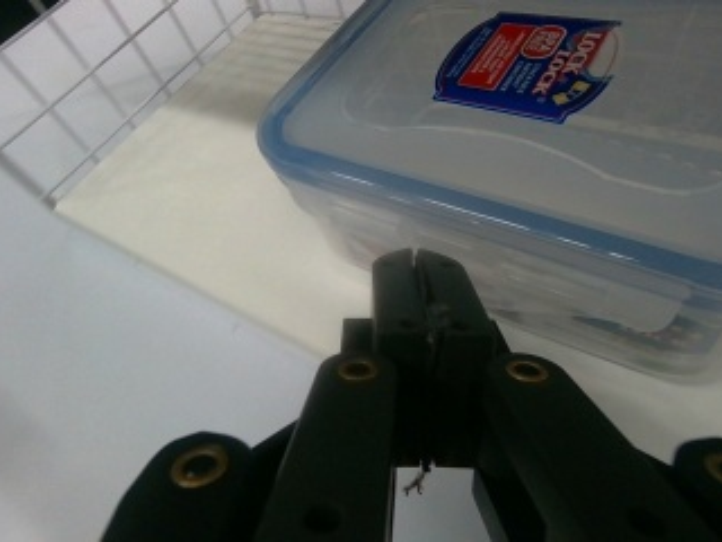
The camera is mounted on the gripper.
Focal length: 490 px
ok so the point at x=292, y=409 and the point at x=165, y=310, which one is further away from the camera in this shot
Farther: the point at x=165, y=310
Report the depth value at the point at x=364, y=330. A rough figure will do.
It's about 3 inches away.
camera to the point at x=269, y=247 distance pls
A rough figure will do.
The camera is 7 inches from the point at x=269, y=247.
